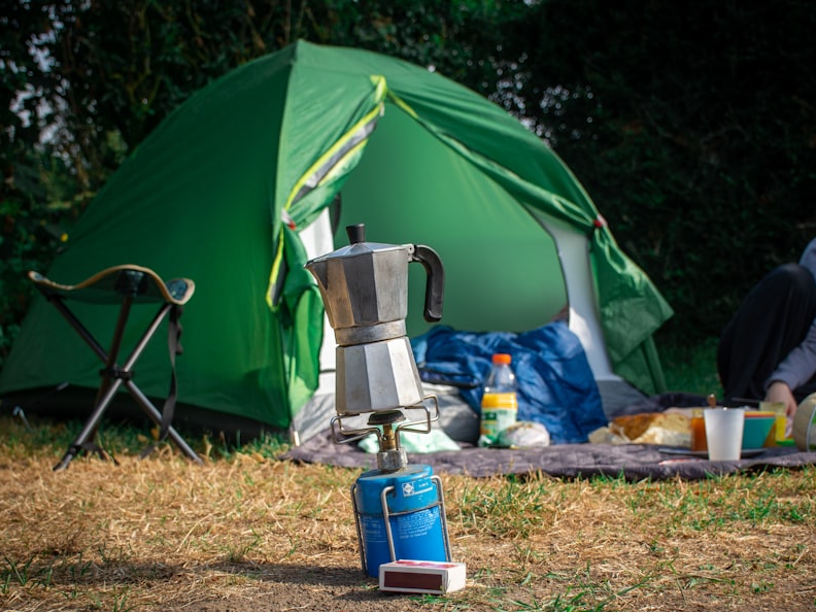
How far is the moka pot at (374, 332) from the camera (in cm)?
170.2
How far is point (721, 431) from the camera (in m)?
2.711
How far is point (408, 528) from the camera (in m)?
1.698
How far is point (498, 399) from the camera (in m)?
3.406
